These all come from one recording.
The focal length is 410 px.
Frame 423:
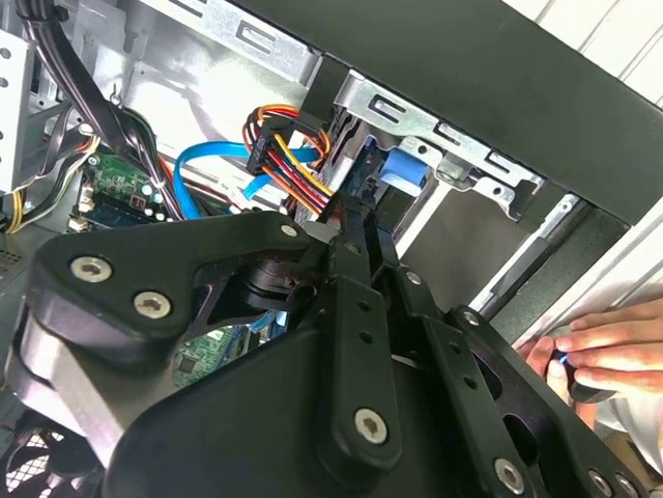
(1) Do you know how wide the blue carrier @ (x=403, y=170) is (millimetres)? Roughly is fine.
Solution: 16 mm
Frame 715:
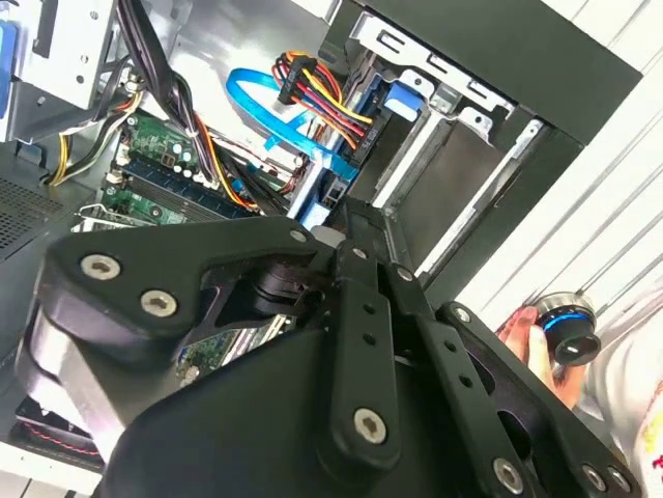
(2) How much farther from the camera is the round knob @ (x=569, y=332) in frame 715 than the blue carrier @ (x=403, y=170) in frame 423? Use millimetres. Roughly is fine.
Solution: 253 mm
